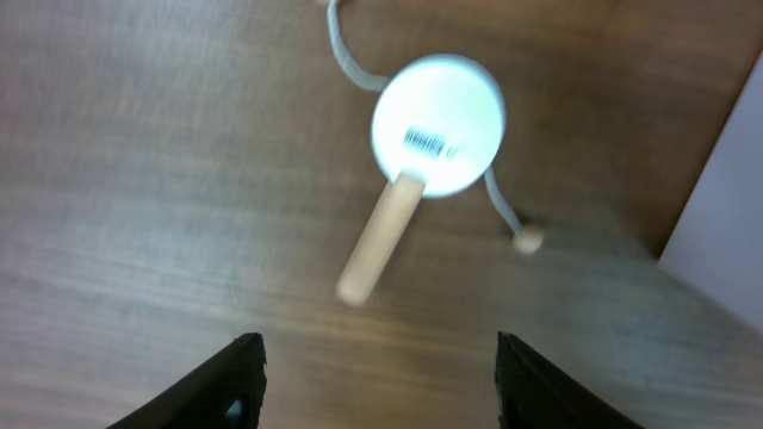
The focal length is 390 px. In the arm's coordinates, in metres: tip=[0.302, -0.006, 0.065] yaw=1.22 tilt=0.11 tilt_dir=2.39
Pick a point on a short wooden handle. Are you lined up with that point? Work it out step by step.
Short wooden handle: pixel (401, 196)
Spot straight below the gripper: (372, 245)
Offset right in the picture ≈ 0.011 m
Offset up in the picture ≈ 0.020 m
Picture right, in the arm's axes = (cos(yaw), sin(yaw)) = (cos(1.22), sin(1.22)) = (0.344, 0.939)
Picture up, in the arm's axes = (-sin(yaw), cos(yaw)) = (-0.939, 0.344)
Move = offset right × picture right + offset up × picture up = 0.011 × (0.344, 0.939) + 0.020 × (-0.939, 0.344) = (-0.015, 0.017) m
New position = tip + move = (0.302, -0.006) + (-0.015, 0.017) = (0.287, 0.011) m
Length of the move = √((-0.015)² + 0.017²) = 0.023 m
Lined up (within 0.02 m)? 0.023 ≥ 0.02, so no
